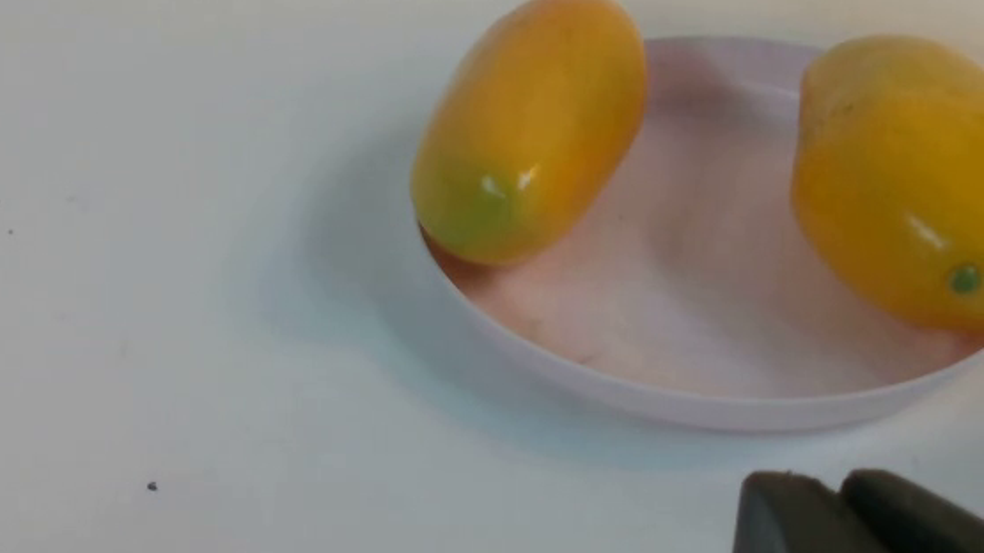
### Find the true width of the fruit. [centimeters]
Approx. 5.3 centimeters.

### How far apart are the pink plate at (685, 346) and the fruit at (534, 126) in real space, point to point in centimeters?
Approx. 7.3 centimeters.

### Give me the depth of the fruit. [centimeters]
Approx. 29.0 centimeters.

